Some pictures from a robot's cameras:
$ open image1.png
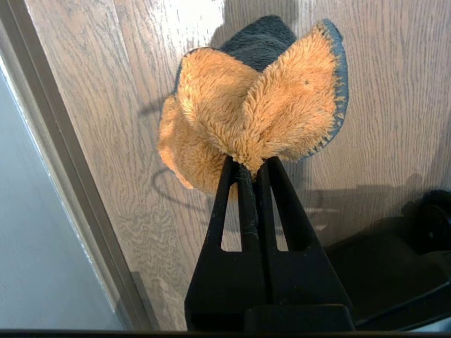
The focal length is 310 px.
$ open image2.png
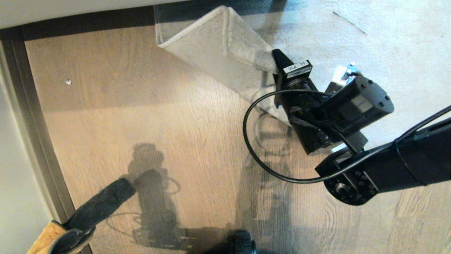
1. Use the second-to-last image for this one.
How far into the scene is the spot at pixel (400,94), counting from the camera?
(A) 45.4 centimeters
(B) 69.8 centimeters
(A)
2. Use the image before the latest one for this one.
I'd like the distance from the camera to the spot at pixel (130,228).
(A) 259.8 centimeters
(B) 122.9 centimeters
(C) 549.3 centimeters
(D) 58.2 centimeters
(D)
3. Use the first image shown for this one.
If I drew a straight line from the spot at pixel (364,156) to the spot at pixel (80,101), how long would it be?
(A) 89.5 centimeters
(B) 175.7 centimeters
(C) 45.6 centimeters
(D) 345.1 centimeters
(C)
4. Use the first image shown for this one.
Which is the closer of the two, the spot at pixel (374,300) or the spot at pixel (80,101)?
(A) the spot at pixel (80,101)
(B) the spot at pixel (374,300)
(B)
